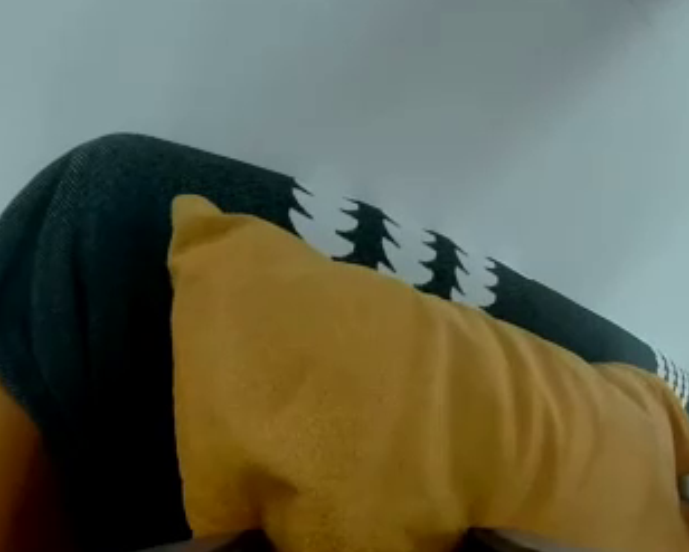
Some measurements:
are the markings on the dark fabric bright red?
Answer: No, they're white.
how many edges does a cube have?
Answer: 12 edges
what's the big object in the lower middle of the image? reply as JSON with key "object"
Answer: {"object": "cushion"}
How far off is the spot at [195, 472] from whoever took this picture in mm?
Answer: approximately 82 millimetres
Which of the spot at [363, 168] and the spot at [661, 302] is the camera farther from?
Answer: the spot at [661, 302]
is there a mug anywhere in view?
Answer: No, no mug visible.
Depth check: is the spot at [538, 65] in front of the cushion @ [392, 448] from the camera's point of view?
Answer: no
The spot at [253, 88] is how far from the camera in mm?
Answer: approximately 203 millimetres
